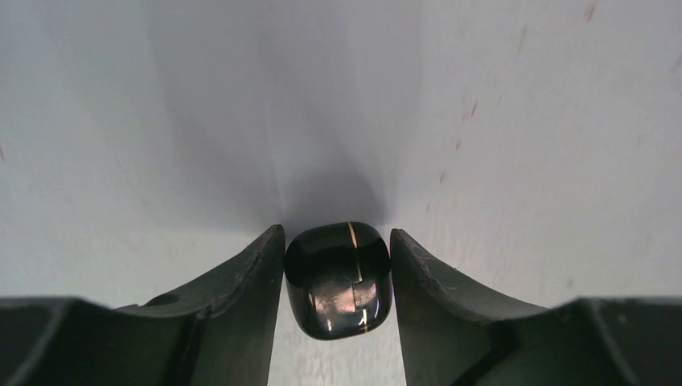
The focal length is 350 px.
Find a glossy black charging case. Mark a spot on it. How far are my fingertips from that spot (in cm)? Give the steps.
Where the fingertips would meet: at (337, 235), depth: about 14.9 cm
Glossy black charging case: at (338, 277), depth: about 13.5 cm
Ahead = object depth - fingertip depth = 13.5 - 14.9 = -1.4 cm
Right of the fingertips: about 0.0 cm
Down from the fingertips: about 1.5 cm
Straight-line distance = sqrt(ahead^2 + right^2 + down^2) = sqrt((-1.4)^2 + 0.0^2 + 1.5^2) = 2.1 cm
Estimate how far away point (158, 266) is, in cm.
14.9
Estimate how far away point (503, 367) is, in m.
0.06
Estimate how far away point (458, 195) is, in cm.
15.8
